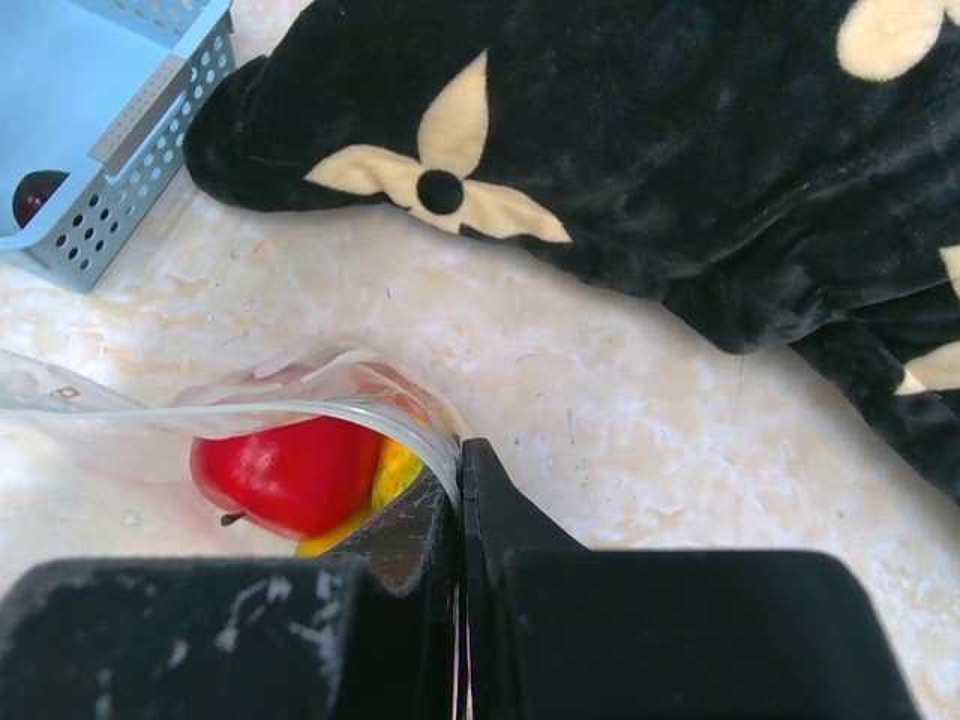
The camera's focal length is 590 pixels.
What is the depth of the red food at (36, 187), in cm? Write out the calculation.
Real size ≈ 3.2 cm
Edge pixels: (14, 214), (50, 171)
Apparent size = √((50 − 14)² + (214 − 171)²) = 56 px
Depth = focal length × real size / apparent size = 590 × 3.2 / 56 = 33.7 cm
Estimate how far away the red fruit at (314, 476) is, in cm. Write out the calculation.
Real size ≈ 7.5 cm
Edge pixels: (208, 496), (376, 465)
Apparent size = √((376 − 208)² + (496 − 465)²) = 171 px
Depth = focal length × real size / apparent size = 590 × 7.5 / 171 = 25.9 cm
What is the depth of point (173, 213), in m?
0.391
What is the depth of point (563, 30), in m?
0.280
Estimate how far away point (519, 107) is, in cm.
30.1
